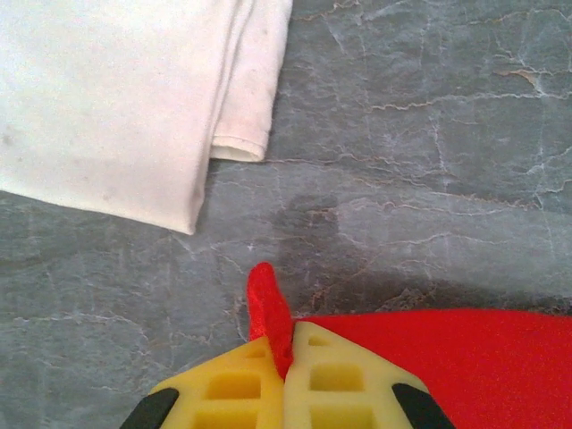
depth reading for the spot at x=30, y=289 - 157 mm
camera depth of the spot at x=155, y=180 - 141 mm
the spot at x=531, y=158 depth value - 144 mm
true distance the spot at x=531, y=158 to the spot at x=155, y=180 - 155 mm
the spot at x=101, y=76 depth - 143 mm
